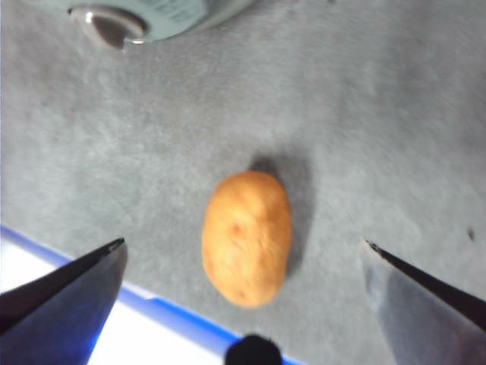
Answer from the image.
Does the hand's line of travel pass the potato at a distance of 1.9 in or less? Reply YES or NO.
YES.
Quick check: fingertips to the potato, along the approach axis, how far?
2.9 in along the approach axis.
